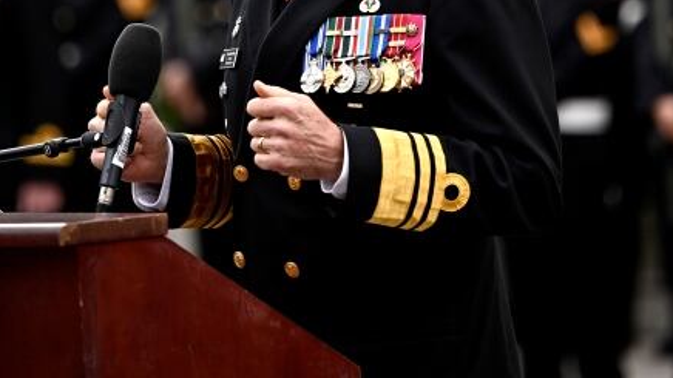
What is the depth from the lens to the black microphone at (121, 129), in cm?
627.7
